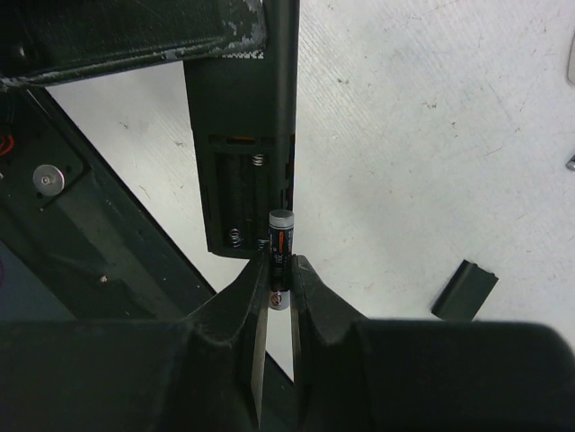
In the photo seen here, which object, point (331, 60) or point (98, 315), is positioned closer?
point (331, 60)

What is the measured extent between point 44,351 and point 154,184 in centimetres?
32.1

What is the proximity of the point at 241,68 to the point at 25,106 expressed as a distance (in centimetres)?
30.1

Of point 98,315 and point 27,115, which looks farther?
point 98,315

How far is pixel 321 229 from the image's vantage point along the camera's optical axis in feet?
1.108

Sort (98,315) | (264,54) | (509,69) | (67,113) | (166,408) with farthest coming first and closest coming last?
1. (98,315)
2. (67,113)
3. (509,69)
4. (264,54)
5. (166,408)

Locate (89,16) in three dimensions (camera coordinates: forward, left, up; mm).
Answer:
(105, 59, 59)

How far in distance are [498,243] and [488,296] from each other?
2.16 inches

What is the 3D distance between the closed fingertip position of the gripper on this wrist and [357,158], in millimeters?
197

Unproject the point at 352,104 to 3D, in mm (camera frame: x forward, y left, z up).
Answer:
(311, -59, 97)

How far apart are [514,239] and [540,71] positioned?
0.491ft

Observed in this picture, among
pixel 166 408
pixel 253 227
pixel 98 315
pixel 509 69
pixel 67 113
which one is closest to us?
pixel 166 408

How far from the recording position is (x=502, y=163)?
317 mm

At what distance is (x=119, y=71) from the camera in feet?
0.357

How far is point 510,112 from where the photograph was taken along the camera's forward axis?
307mm

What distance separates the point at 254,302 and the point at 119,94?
29.6cm

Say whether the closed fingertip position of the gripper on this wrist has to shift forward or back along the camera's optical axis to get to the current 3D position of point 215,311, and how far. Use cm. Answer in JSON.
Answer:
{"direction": "back", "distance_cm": 6.6}

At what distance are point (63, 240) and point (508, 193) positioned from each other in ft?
1.409

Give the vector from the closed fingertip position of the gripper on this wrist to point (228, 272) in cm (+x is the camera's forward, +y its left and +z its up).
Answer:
(20.2, 5.4, -3.8)

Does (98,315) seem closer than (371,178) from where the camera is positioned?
No

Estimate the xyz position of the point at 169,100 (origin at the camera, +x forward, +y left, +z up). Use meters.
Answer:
(0.316, 0.104, 0.102)

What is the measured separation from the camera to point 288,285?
14.8 centimetres

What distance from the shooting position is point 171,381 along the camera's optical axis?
0.031 m

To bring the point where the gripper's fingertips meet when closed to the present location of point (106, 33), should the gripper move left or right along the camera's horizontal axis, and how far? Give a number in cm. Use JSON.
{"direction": "left", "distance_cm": 5.2}

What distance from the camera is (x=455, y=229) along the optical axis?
33.2cm

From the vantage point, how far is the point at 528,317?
1.146ft

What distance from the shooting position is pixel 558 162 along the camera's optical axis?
0.315 meters
